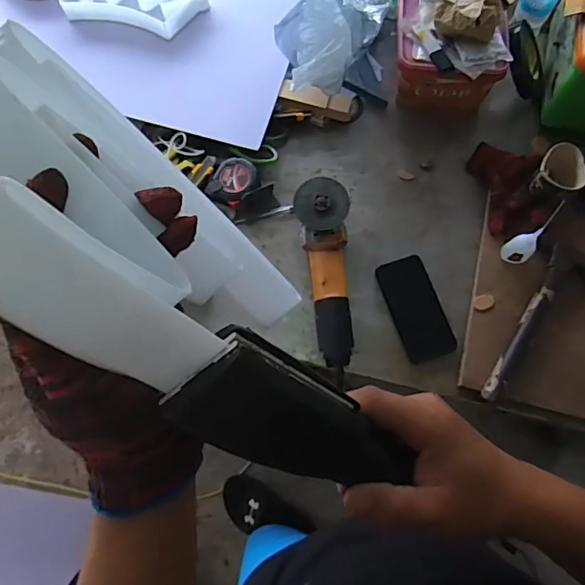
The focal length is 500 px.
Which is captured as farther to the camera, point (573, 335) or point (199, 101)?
point (199, 101)

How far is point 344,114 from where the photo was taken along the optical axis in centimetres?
87.7

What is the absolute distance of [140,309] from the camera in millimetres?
204

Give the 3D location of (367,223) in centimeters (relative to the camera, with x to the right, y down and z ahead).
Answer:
(13.2, -12.2, 85.8)

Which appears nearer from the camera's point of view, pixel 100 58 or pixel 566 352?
pixel 566 352

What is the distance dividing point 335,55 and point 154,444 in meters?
0.65

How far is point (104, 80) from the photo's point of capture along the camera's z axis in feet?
2.92

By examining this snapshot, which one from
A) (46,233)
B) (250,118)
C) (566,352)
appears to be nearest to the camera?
(46,233)

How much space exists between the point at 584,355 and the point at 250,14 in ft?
2.70

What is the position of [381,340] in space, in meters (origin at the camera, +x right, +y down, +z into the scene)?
(0.145, 0.075, 0.815)

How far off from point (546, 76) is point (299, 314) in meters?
0.65

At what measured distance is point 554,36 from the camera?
880mm

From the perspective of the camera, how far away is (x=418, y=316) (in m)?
0.81

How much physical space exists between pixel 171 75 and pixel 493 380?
0.75 metres

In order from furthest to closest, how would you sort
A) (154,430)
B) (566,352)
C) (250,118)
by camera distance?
(250,118) > (566,352) > (154,430)

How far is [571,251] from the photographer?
0.78 meters

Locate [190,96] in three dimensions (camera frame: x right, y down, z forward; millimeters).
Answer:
(-184, -356, 884)

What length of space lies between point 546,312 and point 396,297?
23.1cm

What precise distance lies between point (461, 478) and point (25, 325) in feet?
0.85

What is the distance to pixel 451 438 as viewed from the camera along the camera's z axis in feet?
1.05

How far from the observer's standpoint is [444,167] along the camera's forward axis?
87.4 cm

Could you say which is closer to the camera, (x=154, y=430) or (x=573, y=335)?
(x=154, y=430)

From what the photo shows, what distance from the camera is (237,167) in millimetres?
839
